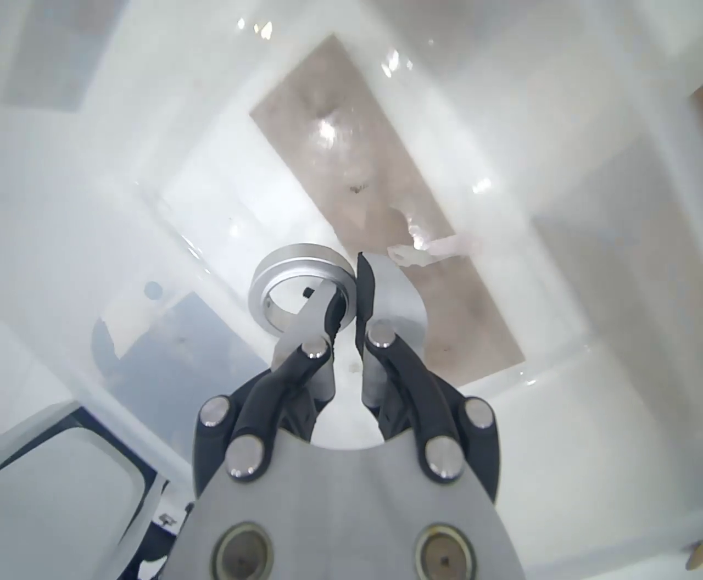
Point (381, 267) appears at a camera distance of 11.1 centimeters.
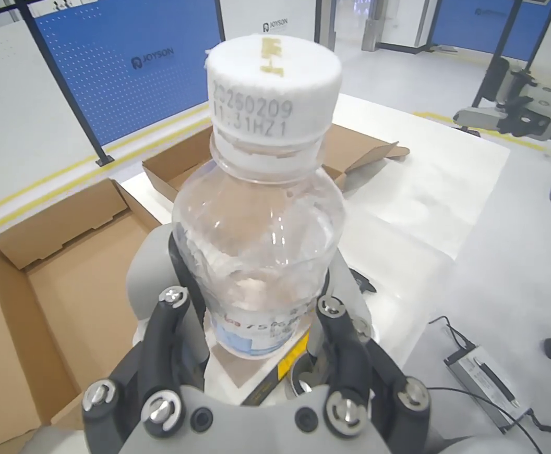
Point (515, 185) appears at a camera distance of 171.5 centimeters.
